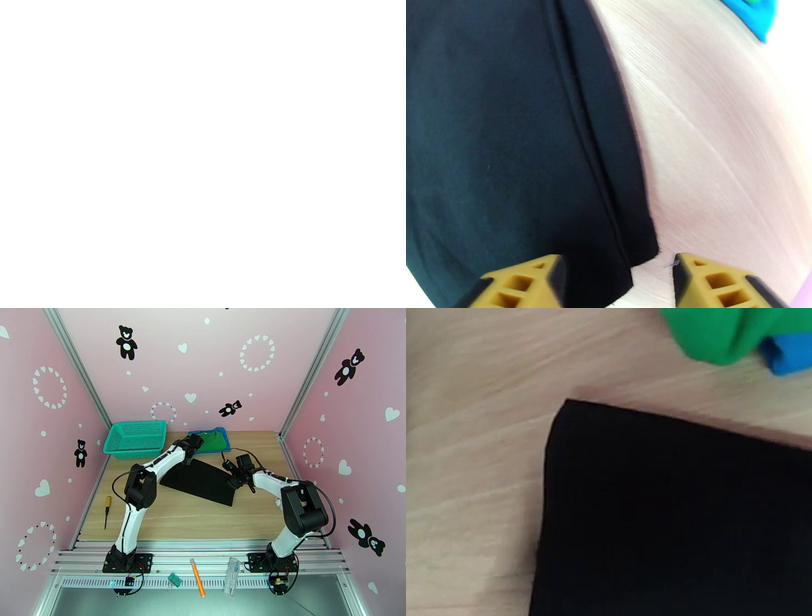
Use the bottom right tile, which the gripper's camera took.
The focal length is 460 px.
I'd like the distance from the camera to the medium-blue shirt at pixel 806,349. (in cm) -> 14 cm
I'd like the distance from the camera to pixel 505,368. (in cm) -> 21 cm
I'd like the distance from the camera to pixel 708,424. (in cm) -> 17 cm
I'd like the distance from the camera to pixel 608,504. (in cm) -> 18 cm
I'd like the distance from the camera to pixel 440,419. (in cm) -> 22 cm
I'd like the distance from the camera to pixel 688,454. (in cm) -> 17 cm
